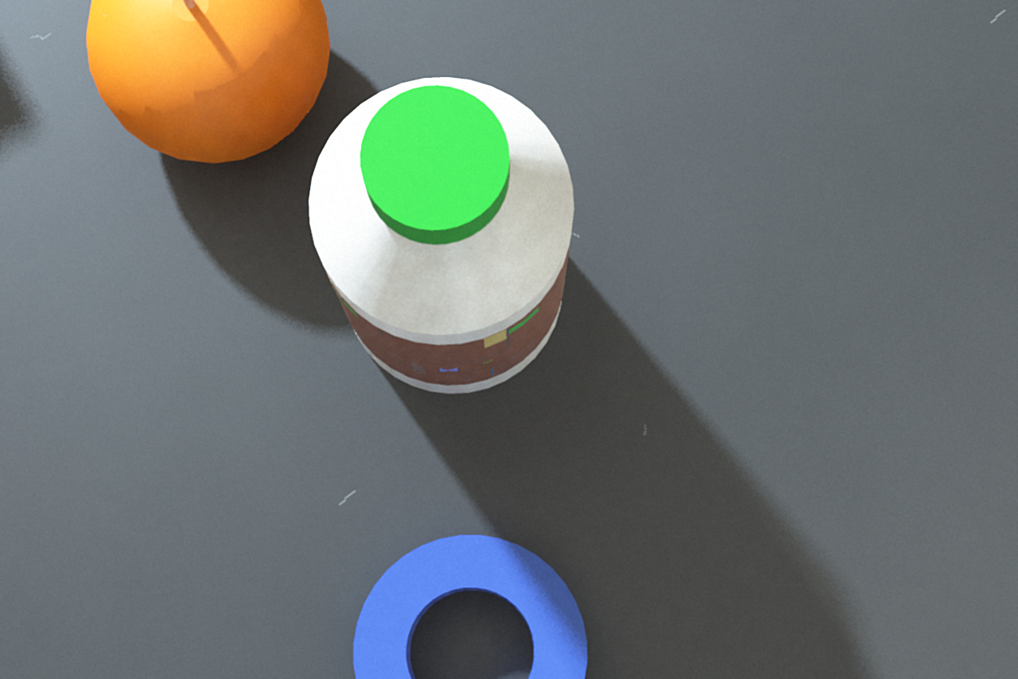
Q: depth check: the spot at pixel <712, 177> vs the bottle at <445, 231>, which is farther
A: spot at pixel <712, 177>
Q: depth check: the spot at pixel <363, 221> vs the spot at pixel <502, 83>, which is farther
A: spot at pixel <502, 83>
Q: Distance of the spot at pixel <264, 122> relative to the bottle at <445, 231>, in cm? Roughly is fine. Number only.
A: 11
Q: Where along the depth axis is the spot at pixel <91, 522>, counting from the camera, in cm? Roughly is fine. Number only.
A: 48
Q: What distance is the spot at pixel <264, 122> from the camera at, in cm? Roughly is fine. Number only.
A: 45
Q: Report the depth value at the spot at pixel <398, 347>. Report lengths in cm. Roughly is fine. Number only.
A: 42
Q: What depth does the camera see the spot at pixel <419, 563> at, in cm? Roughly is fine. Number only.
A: 45
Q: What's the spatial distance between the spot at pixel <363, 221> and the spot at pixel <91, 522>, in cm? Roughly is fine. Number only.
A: 14
